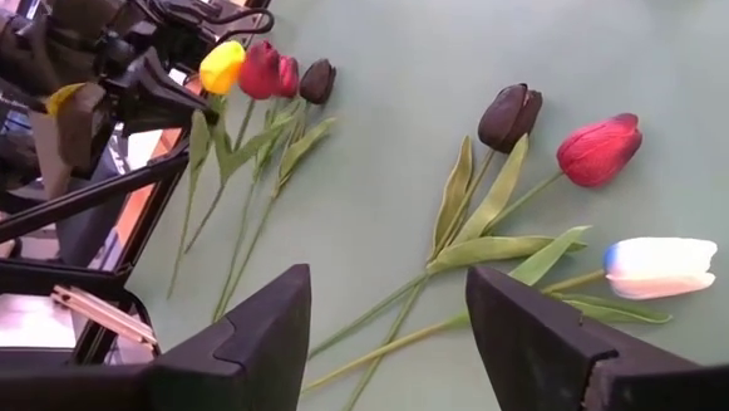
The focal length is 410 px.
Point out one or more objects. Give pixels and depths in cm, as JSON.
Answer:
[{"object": "white tulip", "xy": [659, 267], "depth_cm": 20.1}, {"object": "red tulip", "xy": [597, 148], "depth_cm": 23.2}, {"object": "black tulip", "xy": [510, 115], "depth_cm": 27.1}]

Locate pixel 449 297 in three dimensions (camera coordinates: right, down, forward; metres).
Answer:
(0.062, 0.066, 0.295)

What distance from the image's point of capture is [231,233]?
488 mm

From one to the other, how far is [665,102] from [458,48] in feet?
0.529

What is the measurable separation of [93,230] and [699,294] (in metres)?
2.029

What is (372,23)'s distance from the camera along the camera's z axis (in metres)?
0.424

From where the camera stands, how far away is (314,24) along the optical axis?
486 mm

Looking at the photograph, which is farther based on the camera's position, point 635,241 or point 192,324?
point 192,324

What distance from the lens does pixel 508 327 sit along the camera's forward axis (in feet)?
0.273

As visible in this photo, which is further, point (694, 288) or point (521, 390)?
point (694, 288)

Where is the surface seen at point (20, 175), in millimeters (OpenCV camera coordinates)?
(-1603, -140, 1858)

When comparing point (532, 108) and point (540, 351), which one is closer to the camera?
point (540, 351)

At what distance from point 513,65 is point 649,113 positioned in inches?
3.95

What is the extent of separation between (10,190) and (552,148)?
2361 millimetres

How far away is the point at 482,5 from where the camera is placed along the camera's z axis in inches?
13.49

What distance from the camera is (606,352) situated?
0.062 m

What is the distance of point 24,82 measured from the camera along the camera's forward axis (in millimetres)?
304

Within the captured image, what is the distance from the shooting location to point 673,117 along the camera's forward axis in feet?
0.779
